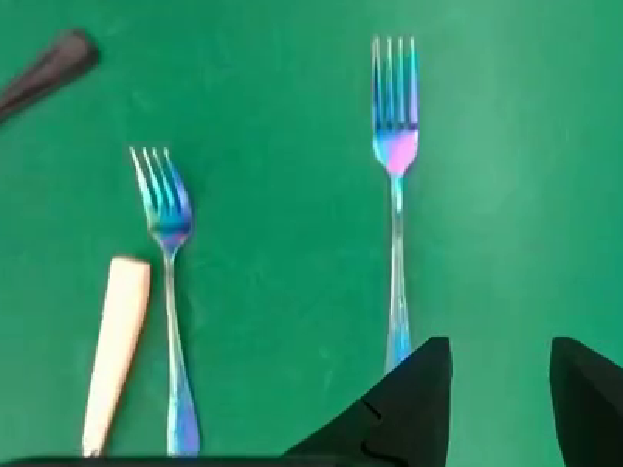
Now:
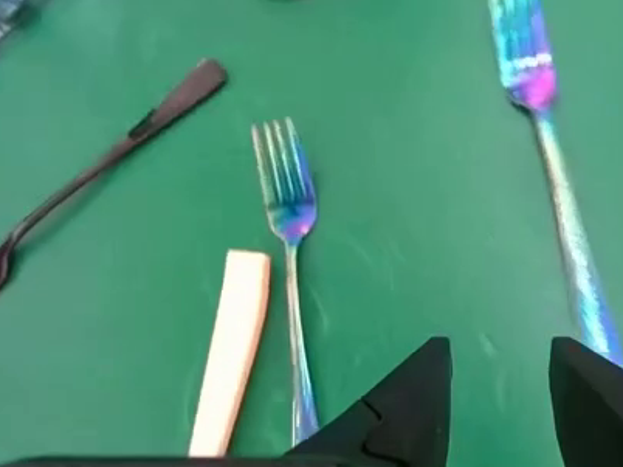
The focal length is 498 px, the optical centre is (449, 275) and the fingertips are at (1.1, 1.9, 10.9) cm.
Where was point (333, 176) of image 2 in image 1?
[209, 190]
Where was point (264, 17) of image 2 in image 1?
out of view
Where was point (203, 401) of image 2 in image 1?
[91, 389]
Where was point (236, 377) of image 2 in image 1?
[119, 372]
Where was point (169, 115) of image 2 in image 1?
[35, 92]
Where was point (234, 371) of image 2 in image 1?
[118, 367]
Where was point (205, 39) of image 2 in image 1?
out of view
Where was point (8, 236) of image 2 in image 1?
out of view
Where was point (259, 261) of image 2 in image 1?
[140, 269]
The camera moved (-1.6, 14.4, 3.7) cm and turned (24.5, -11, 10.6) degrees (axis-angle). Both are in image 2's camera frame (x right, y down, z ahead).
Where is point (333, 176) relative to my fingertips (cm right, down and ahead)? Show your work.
In image 1: (209, 190)
Lens distortion: small
With the camera's turn undone = (209, 190) rotated by (-24.5, 11, -10.6) degrees = (321, 441)
Disparity in y = 441 - 176 = 265 px
Pixels from centre = 441 - 275 = 166 px
Depth = (focal length * move down - pixels from centre * move ahead) / disparity = (498 * 14.4 - 166 * 3.7) / 265 = (7171.2 - 614.2) / 265 = 6557 / 265 = 24.7 cm
Right of the camera = (x - centre x) * depth / focal length = (333 - 449) * 24.7 / 498 = -5.8 cm
Down from the camera = (y - centre y) * depth / focal length = (176 - 275) * 24.7 / 498 = -4.9 cm
Offset = (right, down, depth) - fingertips = (-5.8, -4.9, 24.7) - (1.1, 1.9, 10.9) = (-6.9, -6.8, 13.8) cm
Between the fingers? no
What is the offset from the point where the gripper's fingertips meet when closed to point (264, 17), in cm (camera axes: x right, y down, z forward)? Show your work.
In image 1: out of view, so can't triangulate
Estimated depth ~ 27.6 cm
Right of the camera ~ -10.4 cm
Down from the camera ~ -14.4 cm
Offset = (right, down, depth) - fingertips = (-10.4, -14.4, 27.6) - (1.1, 1.9, 10.9) = (-11.5, -16.3, 16.7) cm
Between the fingers? no
